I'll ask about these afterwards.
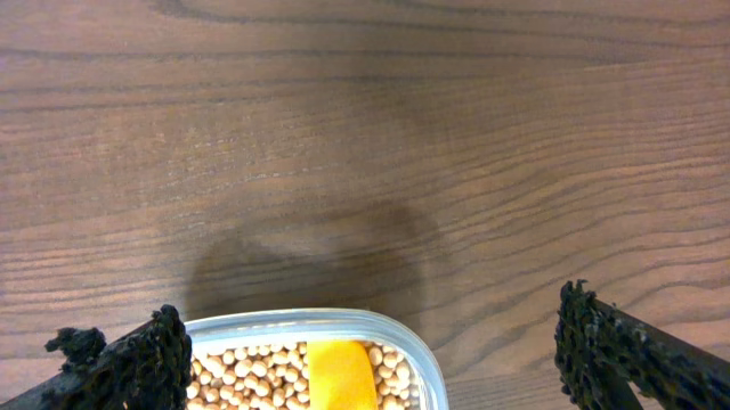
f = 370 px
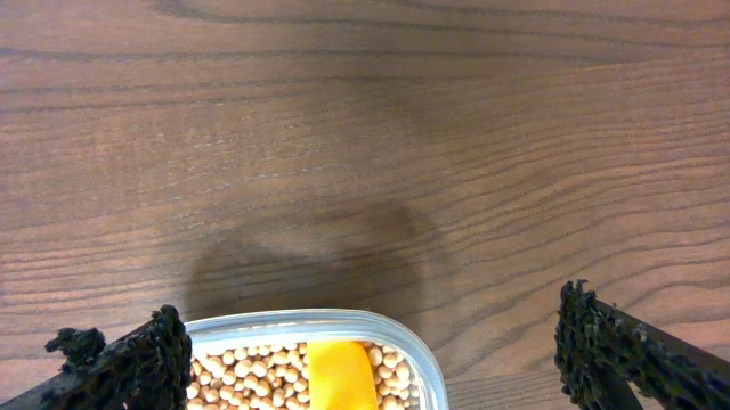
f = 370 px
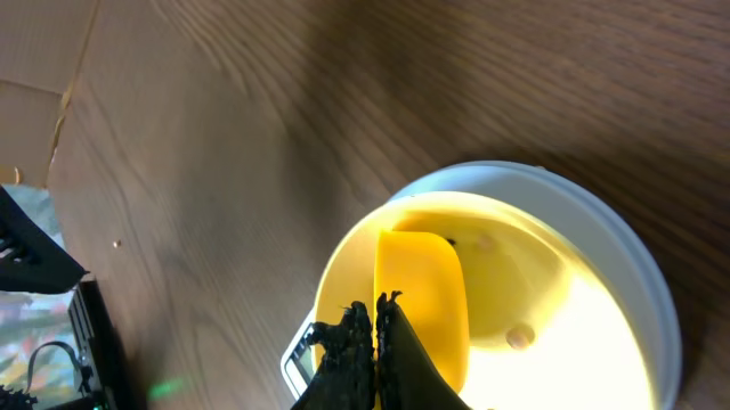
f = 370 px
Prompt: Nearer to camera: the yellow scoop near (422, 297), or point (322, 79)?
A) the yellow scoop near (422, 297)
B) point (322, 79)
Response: A)

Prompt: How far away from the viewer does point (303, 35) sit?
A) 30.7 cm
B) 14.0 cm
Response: A)

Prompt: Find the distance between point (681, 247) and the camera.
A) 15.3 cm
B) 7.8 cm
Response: A)

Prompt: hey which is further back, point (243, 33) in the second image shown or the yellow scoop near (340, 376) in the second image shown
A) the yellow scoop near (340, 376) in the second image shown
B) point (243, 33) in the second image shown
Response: B)

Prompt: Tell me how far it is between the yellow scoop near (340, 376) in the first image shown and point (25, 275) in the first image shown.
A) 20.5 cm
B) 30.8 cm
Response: A)

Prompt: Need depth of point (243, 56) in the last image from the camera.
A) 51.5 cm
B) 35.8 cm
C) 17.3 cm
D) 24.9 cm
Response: B)

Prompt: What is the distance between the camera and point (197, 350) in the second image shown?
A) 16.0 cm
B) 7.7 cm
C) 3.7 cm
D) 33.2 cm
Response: A)

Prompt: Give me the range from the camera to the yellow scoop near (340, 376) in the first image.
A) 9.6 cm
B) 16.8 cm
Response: B)

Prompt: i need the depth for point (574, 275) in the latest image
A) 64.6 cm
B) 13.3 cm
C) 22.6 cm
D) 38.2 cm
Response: B)

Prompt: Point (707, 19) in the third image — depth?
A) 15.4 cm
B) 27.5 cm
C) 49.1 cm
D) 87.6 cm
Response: A)

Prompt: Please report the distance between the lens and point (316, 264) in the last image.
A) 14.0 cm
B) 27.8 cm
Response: B)

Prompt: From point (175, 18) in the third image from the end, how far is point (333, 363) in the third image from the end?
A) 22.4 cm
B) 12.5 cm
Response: A)

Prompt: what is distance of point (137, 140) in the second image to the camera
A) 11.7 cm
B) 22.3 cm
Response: B)

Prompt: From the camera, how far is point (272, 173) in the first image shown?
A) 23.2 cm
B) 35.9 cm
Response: A)

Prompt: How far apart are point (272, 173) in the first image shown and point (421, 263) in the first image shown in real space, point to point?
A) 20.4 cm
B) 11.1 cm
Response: B)

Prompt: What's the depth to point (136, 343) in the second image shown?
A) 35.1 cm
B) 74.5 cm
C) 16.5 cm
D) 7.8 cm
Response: D)

